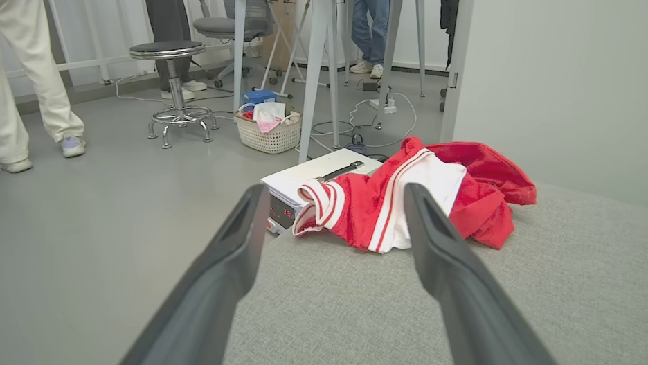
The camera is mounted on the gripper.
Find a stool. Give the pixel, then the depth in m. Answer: (x=169, y=50), 1.44 meters
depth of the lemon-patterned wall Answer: Not in view.
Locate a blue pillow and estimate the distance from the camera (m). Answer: Not in the image.
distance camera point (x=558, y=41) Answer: 0.60 meters.
